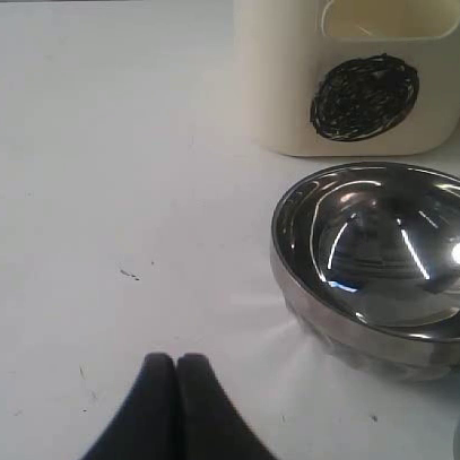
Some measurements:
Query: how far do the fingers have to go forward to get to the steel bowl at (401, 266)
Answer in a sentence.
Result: Counting only the direction the gripper points, the steel bowl at (401, 266) is ahead of the jaw tips by 0.141 meters.
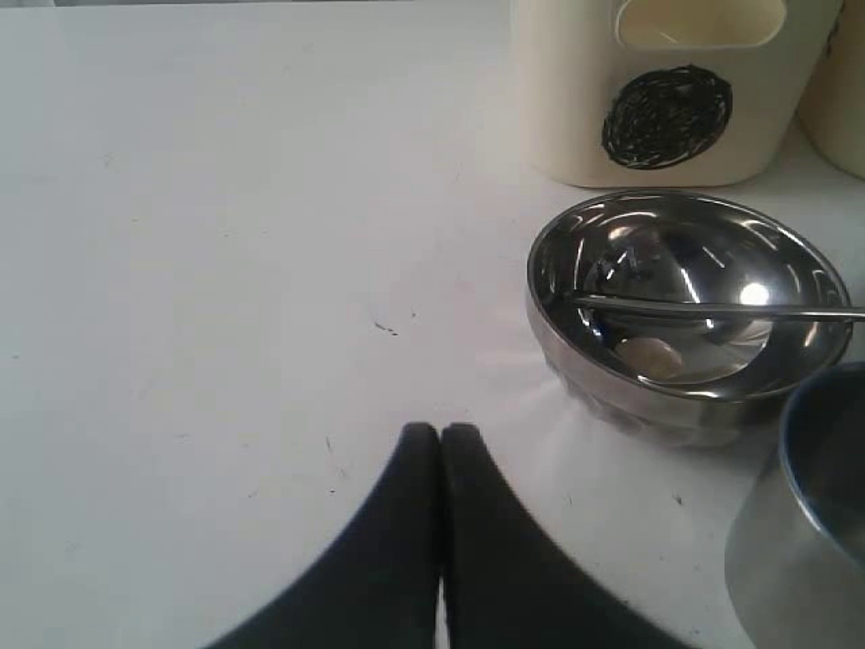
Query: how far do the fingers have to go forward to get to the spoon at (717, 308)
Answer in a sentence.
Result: Counting only the direction the gripper points, the spoon at (717, 308) is ahead of the jaw tips by 0.137 meters.
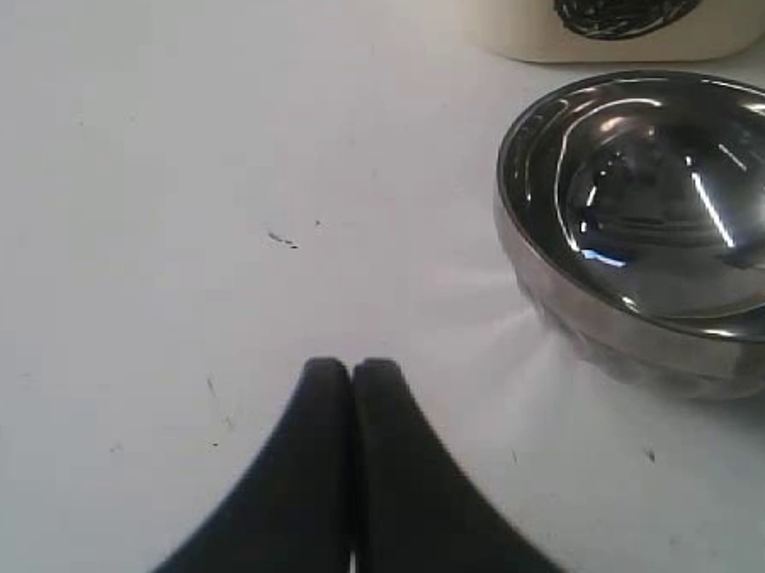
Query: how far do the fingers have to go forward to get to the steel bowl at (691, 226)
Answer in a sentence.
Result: Counting only the direction the gripper points, the steel bowl at (691, 226) is ahead of the jaw tips by 0.141 meters.
